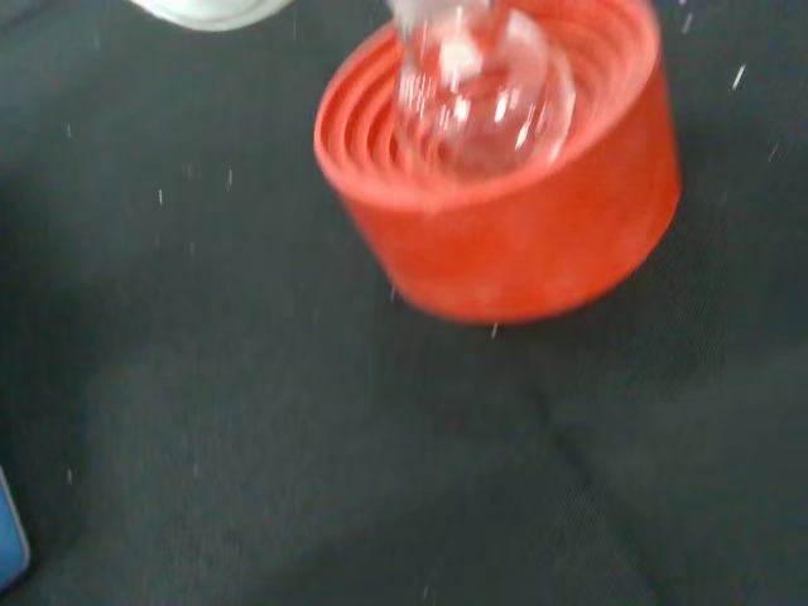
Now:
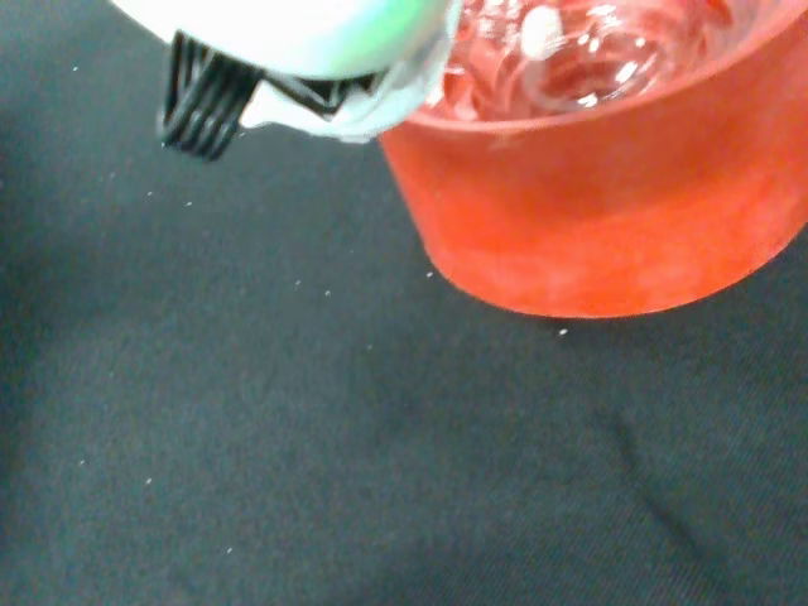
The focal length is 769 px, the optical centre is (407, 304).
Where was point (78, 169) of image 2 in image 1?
[89, 223]
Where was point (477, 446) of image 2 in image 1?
[439, 418]
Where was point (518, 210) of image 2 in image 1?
[453, 249]
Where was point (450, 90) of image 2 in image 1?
[396, 157]
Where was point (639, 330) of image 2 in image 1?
[548, 324]
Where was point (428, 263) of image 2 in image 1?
[391, 284]
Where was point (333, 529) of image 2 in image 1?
[341, 488]
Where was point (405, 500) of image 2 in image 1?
[391, 462]
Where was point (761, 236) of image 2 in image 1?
[626, 251]
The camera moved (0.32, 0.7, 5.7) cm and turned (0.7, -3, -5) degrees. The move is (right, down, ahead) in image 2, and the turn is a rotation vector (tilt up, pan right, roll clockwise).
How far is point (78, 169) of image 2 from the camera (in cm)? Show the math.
Same point in image 1: (89, 223)
Lens distortion: small
With the camera's turn undone = (89, 223) rotated by (-0.7, 3, 5) degrees = (143, 209)
Parallax in x = 143 - 78 = 65 px
Pixels from centre = 143 - 407 = -264 px
Depth = (focal length * move right - pixels from centre * move ahead) / parallax = (769 * 0.32 - (-264) * 5.7) / 65 = (246.08 - (-1504.8)) / 65 = 1750.88 / 65 = 26.9 cm
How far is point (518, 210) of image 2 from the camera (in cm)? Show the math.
Same point in image 1: (453, 249)
Lens distortion: small
With the camera's turn undone = (453, 249) rotated by (-0.7, 3, 5) degrees = (498, 264)
Parallax in y = 264 - 210 = 54 px
Pixels from centre = 264 - 304 = -40 px
Depth = (focal length * move down - pixels from centre * move ahead) / parallax = (769 * 0.7 - (-40) * 5.7) / 54 = (538.3 - (-228)) / 54 = 766.3 / 54 = 14.2 cm
